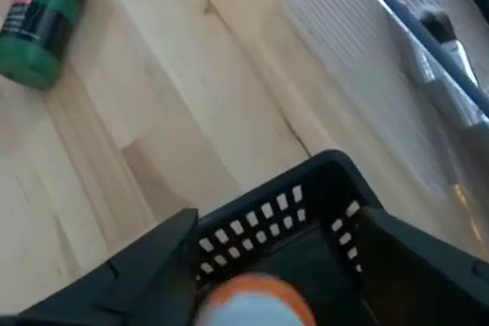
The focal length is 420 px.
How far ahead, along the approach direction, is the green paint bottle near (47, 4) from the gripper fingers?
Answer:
14.6 cm in the pointing direction.
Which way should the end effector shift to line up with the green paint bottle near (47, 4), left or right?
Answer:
Left, no doubt.
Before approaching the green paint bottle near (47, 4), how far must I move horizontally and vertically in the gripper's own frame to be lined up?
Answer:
You'd move 12.1 cm left and 5.5 cm up.
